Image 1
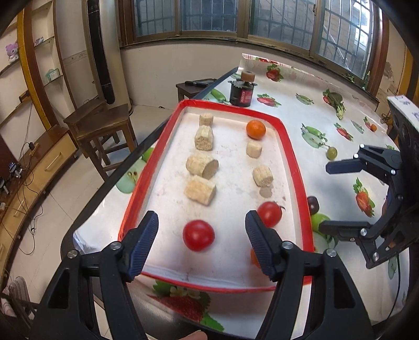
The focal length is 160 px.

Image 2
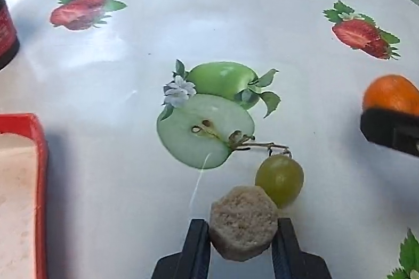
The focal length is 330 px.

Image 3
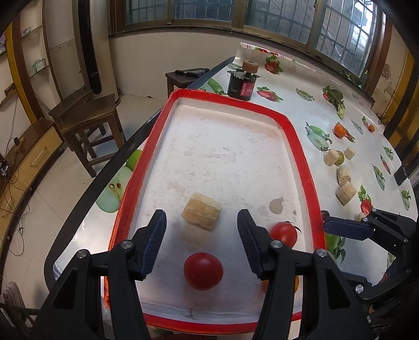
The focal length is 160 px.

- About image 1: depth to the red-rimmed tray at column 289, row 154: 9 inches
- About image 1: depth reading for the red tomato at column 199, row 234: 6 inches
